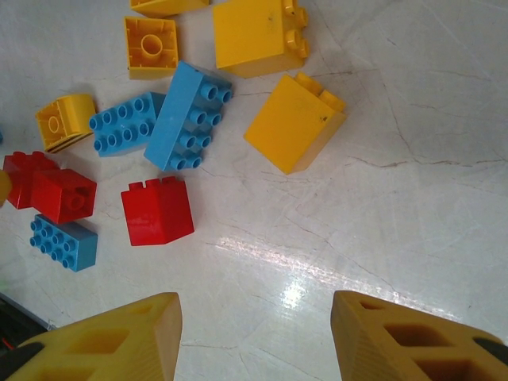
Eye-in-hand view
If someone crossed the blue brick at <122, 127> over to the gripper's opposite side, would it move right or left as seen by the camera?
(A) right
(B) left
A
From the camera's view, which side of the blue brick at <122, 127>, left or right, is farther from the gripper?
(A) right
(B) left
B
